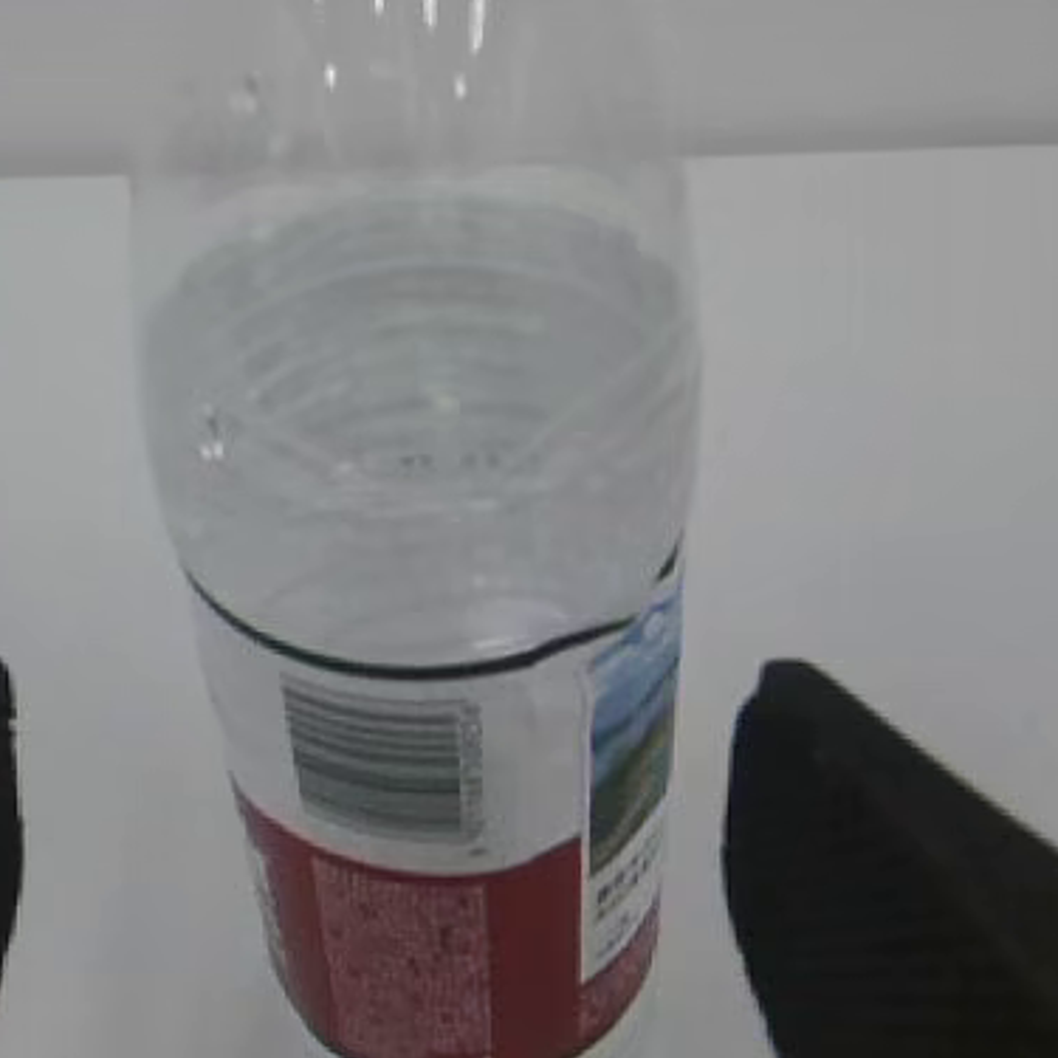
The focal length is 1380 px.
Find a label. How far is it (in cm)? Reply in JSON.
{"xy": [455, 828], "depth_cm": 16.5}
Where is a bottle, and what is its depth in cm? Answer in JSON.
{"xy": [497, 413], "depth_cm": 13.9}
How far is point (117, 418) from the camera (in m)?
0.406
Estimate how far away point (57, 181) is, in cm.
53.2
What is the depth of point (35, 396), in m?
0.419
